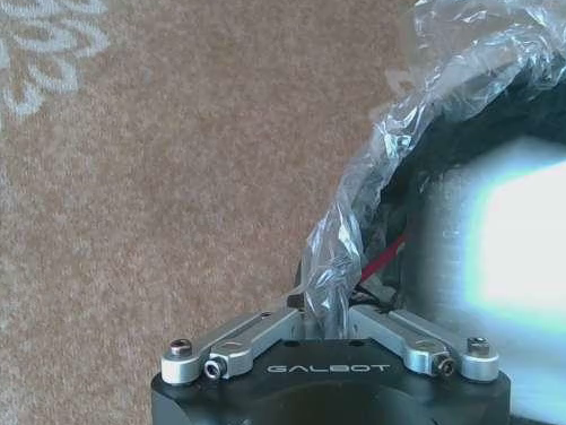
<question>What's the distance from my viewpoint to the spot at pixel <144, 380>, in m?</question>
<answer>~0.397m</answer>
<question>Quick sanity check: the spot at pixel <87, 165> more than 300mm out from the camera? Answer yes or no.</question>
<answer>yes</answer>
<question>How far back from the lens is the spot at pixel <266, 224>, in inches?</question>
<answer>~17.6in</answer>
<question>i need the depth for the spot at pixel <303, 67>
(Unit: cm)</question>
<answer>~49.7cm</answer>
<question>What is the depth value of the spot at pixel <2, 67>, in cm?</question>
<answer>~44.5cm</answer>
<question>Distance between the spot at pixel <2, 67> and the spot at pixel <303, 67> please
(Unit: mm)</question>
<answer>~310mm</answer>
